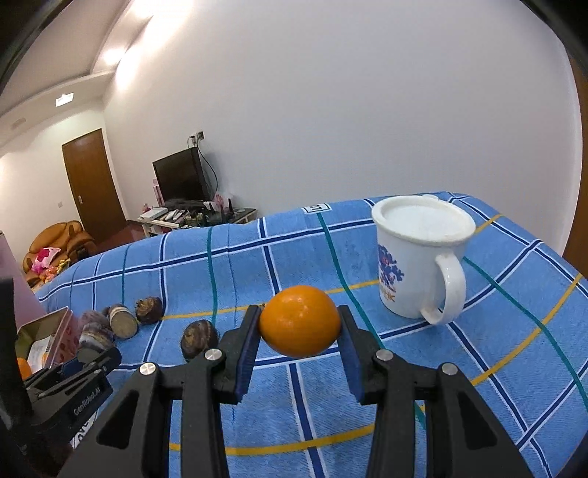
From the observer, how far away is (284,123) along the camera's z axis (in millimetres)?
1156

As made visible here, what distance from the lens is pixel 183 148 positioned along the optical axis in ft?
5.569

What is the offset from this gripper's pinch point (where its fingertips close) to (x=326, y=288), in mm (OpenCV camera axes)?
(33, 5, 133)

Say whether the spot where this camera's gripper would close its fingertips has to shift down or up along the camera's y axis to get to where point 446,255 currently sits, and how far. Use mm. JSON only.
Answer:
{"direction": "up", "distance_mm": 35}

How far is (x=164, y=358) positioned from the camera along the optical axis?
0.619 feet

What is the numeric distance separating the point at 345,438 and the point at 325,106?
1254mm

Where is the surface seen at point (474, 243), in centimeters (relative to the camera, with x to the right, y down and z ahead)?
(23.2, -1.2, 22.7)

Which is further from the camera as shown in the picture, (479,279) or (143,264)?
(143,264)

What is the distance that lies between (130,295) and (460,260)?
0.403 meters

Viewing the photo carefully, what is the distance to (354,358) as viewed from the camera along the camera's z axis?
0.255 feet

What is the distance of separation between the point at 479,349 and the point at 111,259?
1.673 ft

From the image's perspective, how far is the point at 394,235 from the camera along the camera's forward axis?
0.540 feet

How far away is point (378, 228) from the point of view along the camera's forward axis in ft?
0.612

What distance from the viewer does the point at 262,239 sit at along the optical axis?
285 millimetres

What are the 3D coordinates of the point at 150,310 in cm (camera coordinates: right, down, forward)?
(-18.2, 7.1, 23.3)

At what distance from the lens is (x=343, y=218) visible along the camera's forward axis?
295mm

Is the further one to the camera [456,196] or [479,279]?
[456,196]

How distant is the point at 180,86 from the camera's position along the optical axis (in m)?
1.345

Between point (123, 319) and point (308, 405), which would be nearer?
point (308, 405)

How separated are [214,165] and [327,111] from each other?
3.320 ft

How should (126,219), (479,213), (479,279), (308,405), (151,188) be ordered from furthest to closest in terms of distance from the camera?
(126,219)
(151,188)
(479,213)
(479,279)
(308,405)

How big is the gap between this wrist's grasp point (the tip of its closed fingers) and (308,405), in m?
0.079

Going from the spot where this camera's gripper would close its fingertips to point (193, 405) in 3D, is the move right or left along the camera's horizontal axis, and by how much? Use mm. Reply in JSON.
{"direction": "left", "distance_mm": 30}

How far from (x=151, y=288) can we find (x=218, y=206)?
1.381 m

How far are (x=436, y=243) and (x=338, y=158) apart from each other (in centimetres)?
109.4

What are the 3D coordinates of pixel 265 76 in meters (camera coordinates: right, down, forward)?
(-0.189, -1.054, 1.034)

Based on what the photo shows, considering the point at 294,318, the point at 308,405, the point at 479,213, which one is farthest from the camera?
the point at 479,213
